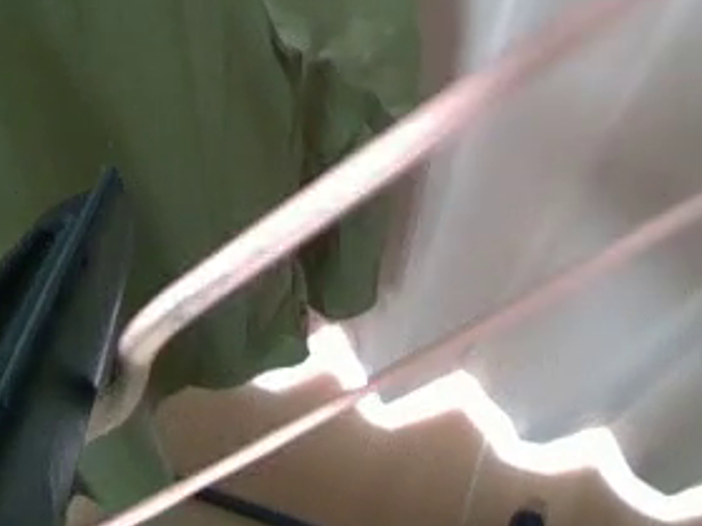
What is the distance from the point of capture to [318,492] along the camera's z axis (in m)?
1.041

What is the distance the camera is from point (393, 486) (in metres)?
1.050

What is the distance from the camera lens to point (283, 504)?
1.033 metres

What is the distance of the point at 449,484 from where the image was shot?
1.062 metres

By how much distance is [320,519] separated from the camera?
1030 mm

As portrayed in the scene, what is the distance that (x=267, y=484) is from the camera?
1.040 m

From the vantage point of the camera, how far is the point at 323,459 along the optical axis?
105.0 cm

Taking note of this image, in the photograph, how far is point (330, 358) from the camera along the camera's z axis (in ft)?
3.603
